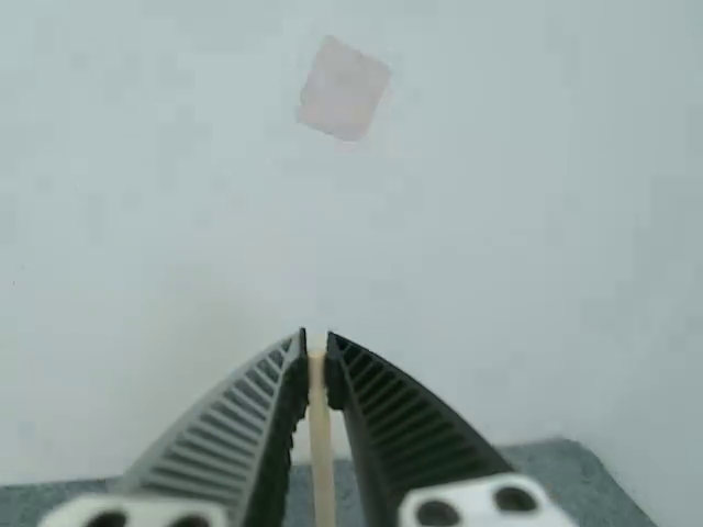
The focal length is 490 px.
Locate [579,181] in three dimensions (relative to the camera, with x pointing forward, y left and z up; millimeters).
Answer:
(466, -215, 78)

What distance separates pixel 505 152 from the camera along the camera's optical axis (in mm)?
416

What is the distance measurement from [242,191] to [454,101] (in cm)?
17.1

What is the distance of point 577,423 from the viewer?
70.7cm

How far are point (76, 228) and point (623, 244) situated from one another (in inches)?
20.54

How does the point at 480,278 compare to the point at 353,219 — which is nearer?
the point at 353,219

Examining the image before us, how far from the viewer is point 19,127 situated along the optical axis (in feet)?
0.934

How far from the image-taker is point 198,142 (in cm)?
32.3

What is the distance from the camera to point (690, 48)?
1.410 ft

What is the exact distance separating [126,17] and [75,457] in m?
0.336

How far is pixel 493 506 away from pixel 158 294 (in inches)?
13.21

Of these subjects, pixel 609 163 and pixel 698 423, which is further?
pixel 698 423

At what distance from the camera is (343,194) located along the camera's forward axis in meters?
0.380

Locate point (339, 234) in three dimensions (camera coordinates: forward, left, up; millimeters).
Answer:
(398, 8, 25)

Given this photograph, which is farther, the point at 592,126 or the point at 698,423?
the point at 698,423

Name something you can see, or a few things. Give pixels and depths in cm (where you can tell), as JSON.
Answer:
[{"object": "held chopstick", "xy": [320, 450]}, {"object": "white wall", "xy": [494, 165], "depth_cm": 41.8}]

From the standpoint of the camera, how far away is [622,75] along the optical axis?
415mm

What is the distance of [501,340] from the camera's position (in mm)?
551
